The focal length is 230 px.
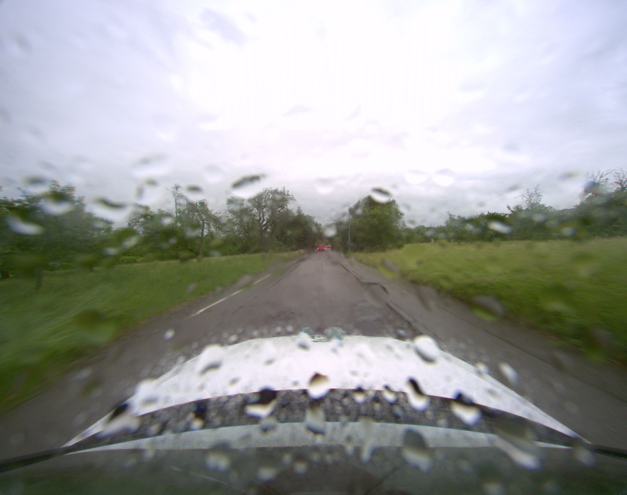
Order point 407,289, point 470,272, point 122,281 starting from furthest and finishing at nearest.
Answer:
point 122,281 → point 407,289 → point 470,272

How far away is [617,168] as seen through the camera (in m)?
20.1

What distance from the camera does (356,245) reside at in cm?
3588

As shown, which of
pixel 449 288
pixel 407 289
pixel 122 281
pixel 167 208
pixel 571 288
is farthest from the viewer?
pixel 167 208

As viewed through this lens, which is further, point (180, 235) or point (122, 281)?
point (180, 235)

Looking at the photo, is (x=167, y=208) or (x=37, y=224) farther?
(x=167, y=208)

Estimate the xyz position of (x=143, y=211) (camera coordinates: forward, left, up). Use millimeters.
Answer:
(19282, 14362, 2787)

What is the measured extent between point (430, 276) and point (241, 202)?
3142cm

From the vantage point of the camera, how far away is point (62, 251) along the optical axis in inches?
313

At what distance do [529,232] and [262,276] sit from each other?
3351 centimetres

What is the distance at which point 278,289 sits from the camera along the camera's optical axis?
8748mm

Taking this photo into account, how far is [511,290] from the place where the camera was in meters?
4.44

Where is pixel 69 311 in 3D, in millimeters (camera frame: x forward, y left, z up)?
(5213, 5529, -1437)

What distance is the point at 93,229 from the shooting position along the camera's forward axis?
886 cm

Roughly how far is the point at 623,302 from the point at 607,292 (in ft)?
0.79

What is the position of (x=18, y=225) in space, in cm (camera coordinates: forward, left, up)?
(703, 897, 62)

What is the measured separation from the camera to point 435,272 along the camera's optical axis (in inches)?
269

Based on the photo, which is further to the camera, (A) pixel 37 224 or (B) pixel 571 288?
(A) pixel 37 224

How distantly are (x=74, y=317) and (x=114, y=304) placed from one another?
0.64 m

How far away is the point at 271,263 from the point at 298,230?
31.7 metres

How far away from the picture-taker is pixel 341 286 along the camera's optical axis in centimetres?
918

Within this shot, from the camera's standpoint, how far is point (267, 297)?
7347mm

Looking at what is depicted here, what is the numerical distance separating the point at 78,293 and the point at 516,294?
412 inches
